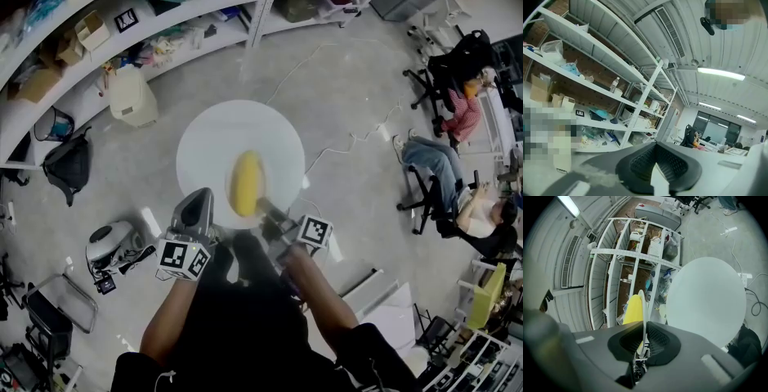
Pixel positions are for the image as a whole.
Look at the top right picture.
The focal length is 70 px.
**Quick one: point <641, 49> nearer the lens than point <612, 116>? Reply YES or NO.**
YES

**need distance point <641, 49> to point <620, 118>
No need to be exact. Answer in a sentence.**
Measured point to point, point <641, 49> and point <620, 118> are 1.4 m apart.

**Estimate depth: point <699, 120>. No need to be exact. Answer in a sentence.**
Along the camera's viewing axis, point <699, 120> is 3.9 m out.

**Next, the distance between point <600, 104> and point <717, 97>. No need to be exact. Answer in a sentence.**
The Euclidean distance from point <600, 104> to point <717, 97> measures 4.3 m.

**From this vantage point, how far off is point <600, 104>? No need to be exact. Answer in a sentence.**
From where the picture was taken, point <600, 104> is about 1.3 m away.

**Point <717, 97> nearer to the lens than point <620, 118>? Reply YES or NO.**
NO

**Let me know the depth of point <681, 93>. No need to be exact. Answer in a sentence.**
Point <681, 93> has a depth from the camera of 3.2 m.

